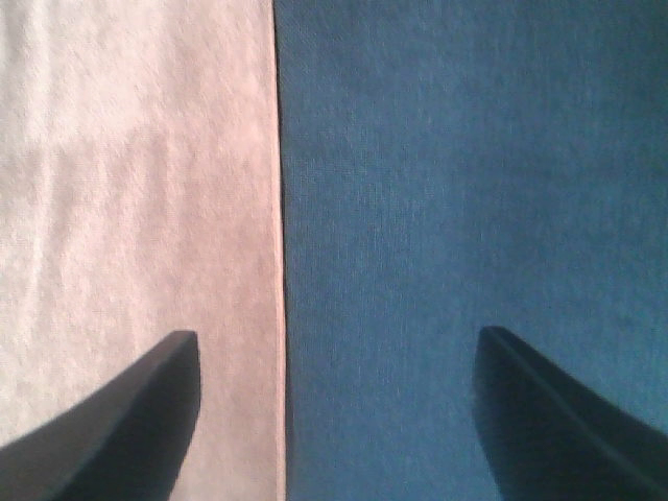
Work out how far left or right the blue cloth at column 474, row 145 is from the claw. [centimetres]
right by 7.1 centimeters
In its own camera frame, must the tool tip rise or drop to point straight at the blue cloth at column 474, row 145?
up
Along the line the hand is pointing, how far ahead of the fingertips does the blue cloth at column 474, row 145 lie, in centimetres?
15.1 centimeters
